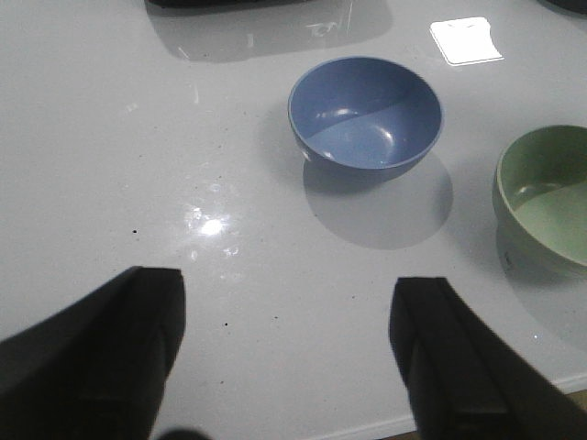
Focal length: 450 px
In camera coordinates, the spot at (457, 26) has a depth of 544 millimetres.
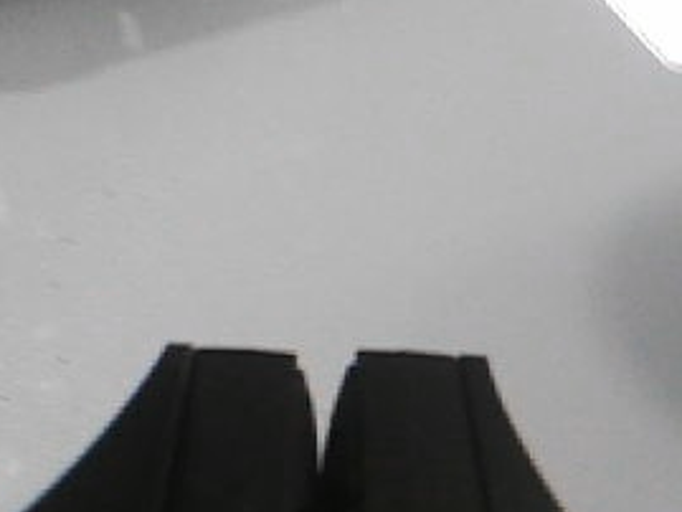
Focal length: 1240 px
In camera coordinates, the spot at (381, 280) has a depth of 449 millimetres.
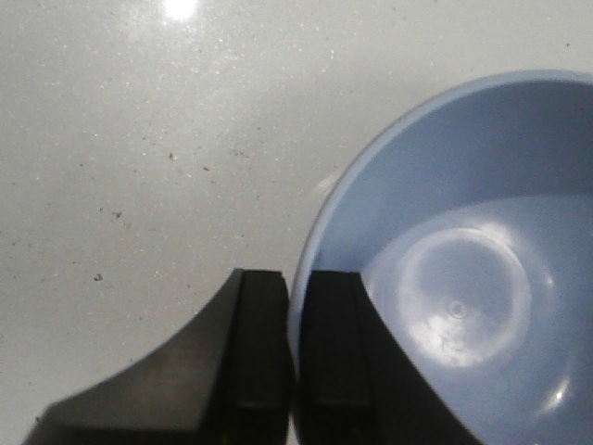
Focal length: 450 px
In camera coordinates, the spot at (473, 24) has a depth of 176 millimetres.
